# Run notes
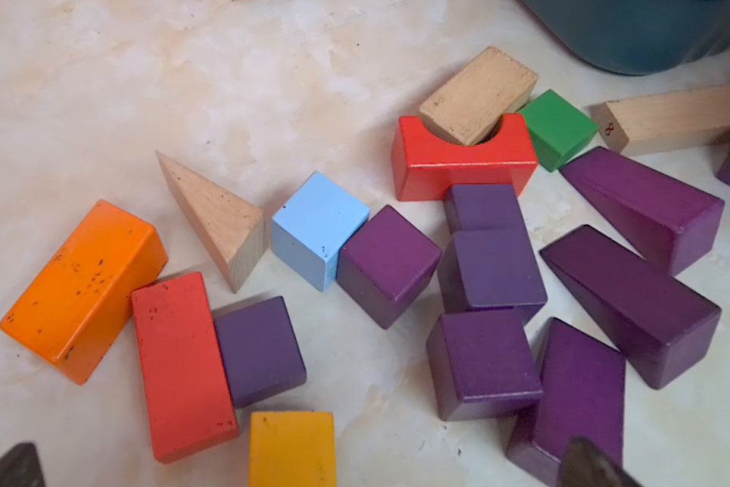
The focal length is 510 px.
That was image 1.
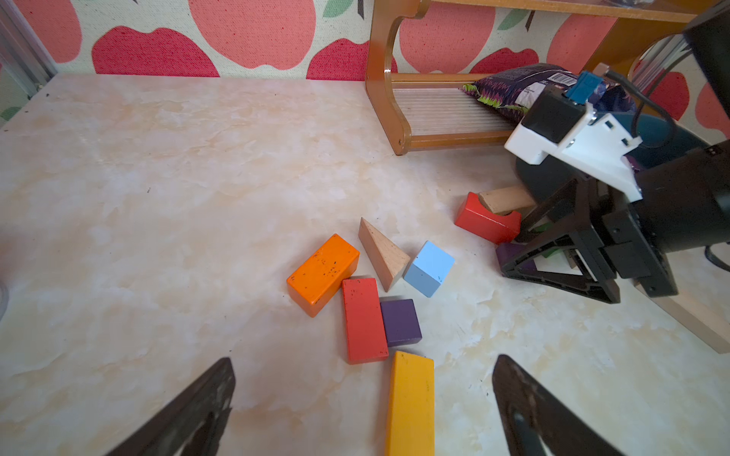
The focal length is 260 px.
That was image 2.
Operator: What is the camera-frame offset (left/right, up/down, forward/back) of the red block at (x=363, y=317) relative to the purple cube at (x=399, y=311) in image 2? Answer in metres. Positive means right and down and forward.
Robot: [-0.029, 0.002, -0.007]
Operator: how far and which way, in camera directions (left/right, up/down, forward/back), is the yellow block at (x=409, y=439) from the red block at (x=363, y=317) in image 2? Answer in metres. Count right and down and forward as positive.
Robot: [0.028, 0.058, -0.042]
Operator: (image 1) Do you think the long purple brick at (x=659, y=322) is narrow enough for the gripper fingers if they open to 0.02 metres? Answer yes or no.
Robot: no
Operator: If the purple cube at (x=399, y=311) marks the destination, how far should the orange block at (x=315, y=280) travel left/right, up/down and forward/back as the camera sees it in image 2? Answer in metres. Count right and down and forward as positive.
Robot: [0.067, 0.025, 0.008]
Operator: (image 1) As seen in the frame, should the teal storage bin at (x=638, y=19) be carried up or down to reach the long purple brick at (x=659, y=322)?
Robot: down
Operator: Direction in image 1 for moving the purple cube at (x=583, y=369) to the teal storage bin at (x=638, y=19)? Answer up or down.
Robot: up
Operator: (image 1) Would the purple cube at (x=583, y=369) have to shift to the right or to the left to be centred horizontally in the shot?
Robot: left
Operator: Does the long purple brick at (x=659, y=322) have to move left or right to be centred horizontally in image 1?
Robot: left
